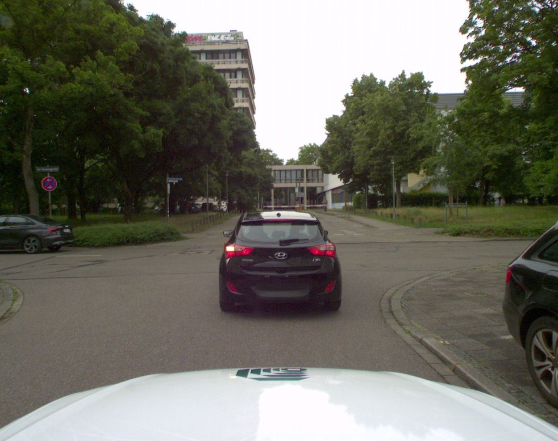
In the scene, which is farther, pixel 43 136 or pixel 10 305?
pixel 43 136

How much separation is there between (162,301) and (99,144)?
1824 cm

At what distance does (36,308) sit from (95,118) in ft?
70.0

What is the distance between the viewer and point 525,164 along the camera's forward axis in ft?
112

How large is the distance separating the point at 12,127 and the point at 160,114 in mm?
7886

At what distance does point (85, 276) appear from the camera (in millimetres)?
10053

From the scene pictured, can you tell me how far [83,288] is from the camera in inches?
340

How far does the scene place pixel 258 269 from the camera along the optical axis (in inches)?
233

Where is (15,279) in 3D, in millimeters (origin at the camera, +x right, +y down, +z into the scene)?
(-6104, 1331, 9876)

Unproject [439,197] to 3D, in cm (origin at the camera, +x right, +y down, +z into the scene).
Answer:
(1782, -260, 4901)

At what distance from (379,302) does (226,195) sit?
44885 millimetres

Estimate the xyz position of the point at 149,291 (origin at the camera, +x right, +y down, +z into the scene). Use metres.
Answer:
(-2.41, 1.30, 8.03)

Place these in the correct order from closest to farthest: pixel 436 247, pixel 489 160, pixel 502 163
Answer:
pixel 436 247
pixel 489 160
pixel 502 163

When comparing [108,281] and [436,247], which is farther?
[436,247]

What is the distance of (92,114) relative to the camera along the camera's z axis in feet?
82.8

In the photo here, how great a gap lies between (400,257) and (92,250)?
1121 cm

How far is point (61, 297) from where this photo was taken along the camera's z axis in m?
7.81

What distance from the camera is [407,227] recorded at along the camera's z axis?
24080 mm

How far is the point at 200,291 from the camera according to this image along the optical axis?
308 inches

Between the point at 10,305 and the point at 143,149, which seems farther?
the point at 143,149

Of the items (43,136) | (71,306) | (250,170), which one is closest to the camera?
(71,306)

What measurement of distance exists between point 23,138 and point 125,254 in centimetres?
943

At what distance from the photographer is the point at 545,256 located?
3.45 metres
